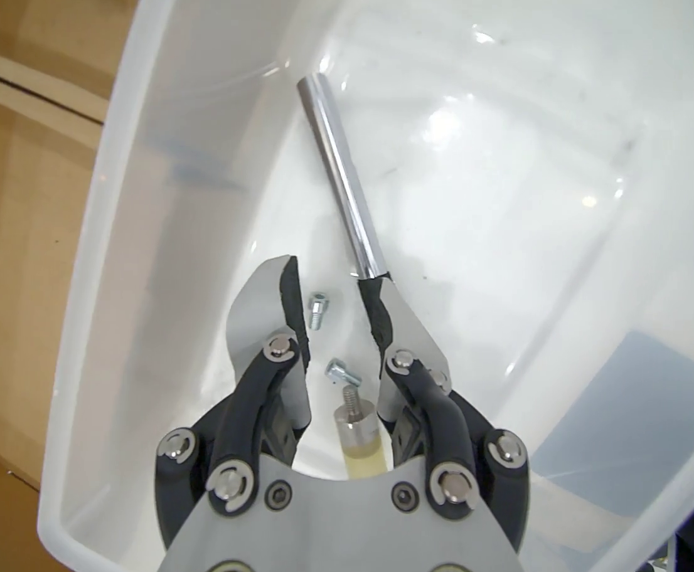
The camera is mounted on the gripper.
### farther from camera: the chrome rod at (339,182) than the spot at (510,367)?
nope

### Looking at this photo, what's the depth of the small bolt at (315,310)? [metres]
approximately 0.171 m

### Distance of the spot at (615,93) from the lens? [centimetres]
approximately 13.9 cm

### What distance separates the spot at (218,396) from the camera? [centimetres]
approximately 19.3 cm

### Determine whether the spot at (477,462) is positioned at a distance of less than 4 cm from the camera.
nope

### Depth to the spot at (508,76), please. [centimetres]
approximately 14.4 cm

